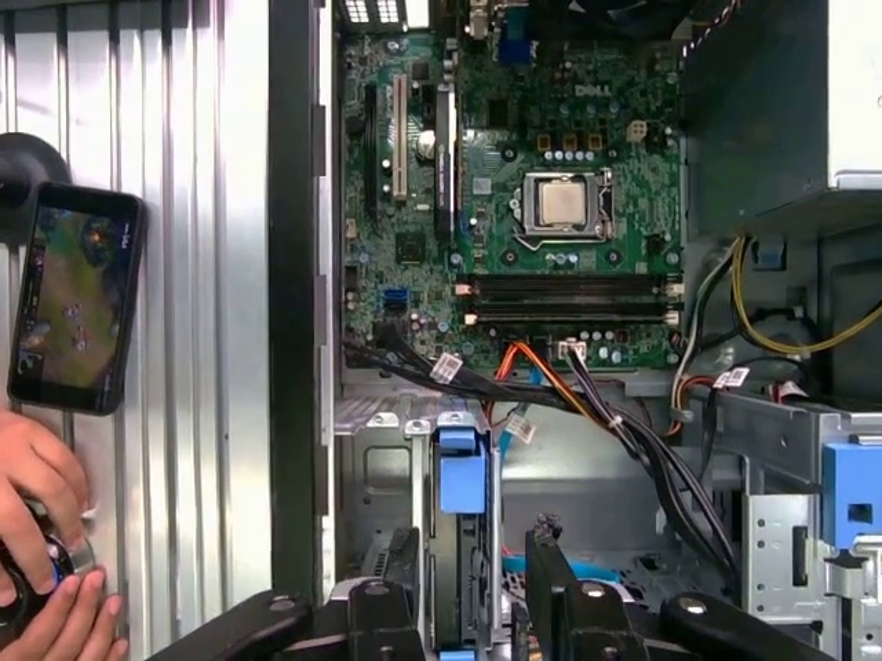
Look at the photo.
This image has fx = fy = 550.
I'm about to grab the phone. How wide is it?
a: 3 inches
b: 7 inches
a
depth from camera for the motherboard
a: 16 inches
b: 67 inches
c: 32 inches
a
Actual length of the phone, please.
a: 6 inches
b: 2 inches
c: 3 inches
a
